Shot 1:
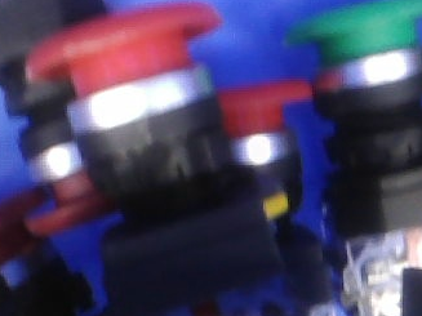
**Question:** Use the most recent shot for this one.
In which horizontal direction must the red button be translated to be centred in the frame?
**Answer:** Right

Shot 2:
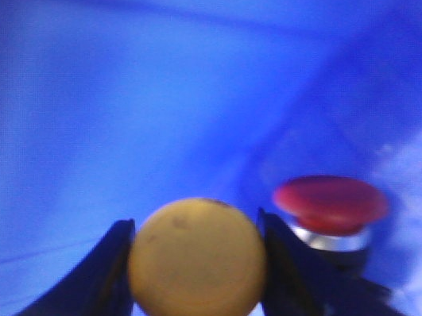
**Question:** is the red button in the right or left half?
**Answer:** Right

